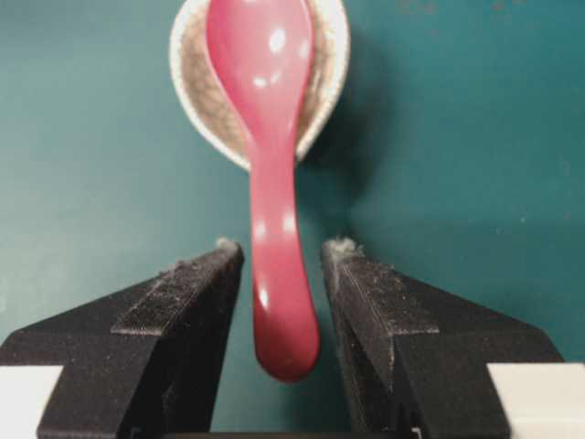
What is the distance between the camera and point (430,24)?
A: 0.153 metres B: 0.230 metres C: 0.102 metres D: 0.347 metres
B
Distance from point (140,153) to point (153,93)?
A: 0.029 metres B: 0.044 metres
A
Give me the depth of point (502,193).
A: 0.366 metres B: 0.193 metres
B
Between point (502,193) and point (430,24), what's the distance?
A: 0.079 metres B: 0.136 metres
A
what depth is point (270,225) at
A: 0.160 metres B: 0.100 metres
A
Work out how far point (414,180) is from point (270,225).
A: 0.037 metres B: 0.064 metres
B
